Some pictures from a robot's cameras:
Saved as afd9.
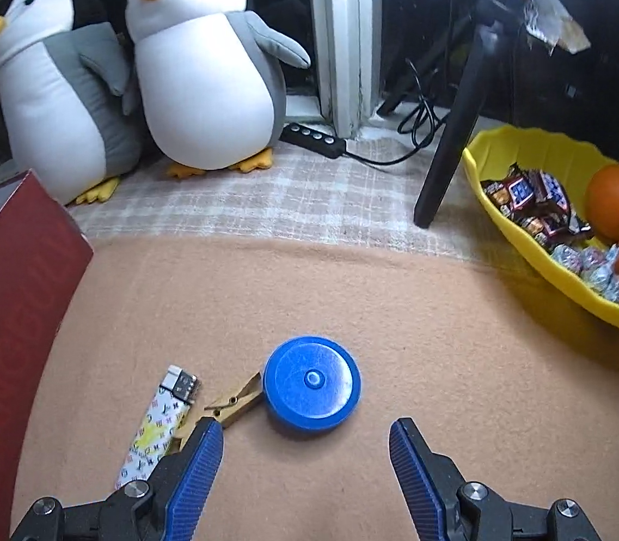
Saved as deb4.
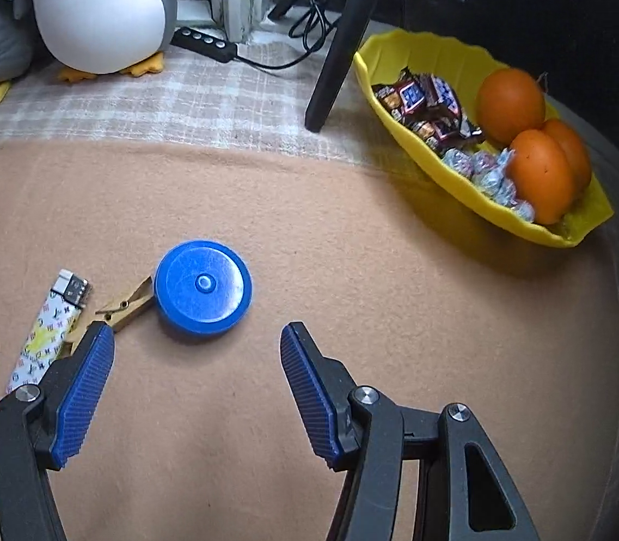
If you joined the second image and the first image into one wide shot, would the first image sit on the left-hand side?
yes
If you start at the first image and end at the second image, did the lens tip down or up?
down
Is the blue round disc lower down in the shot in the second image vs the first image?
no
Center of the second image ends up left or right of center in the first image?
right
